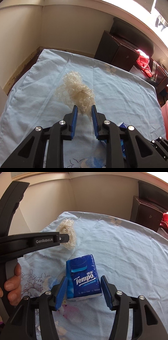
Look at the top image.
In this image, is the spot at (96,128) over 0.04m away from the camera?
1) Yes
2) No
1)
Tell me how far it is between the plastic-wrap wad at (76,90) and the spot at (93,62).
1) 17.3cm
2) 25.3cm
1)
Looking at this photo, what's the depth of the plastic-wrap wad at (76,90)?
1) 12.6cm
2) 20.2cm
1)
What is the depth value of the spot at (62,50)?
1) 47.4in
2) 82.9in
1)
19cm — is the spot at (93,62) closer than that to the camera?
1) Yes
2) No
2)
